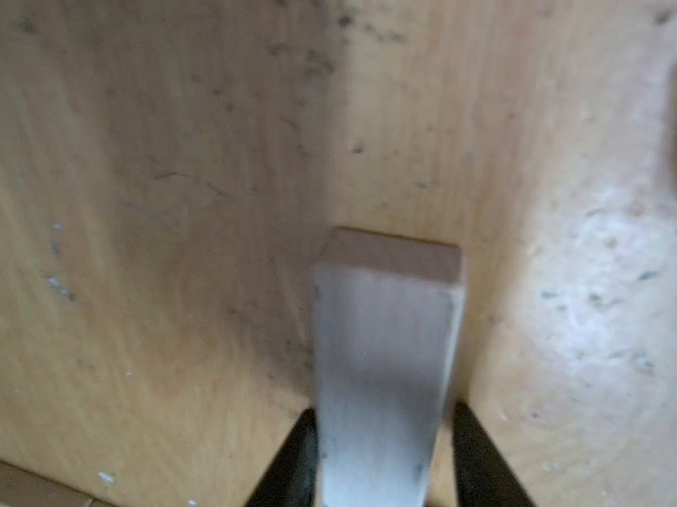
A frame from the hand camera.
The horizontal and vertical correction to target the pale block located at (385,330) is 0.1 centimetres right and 4.2 centimetres up.
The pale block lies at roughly 6.7 centimetres from the camera.
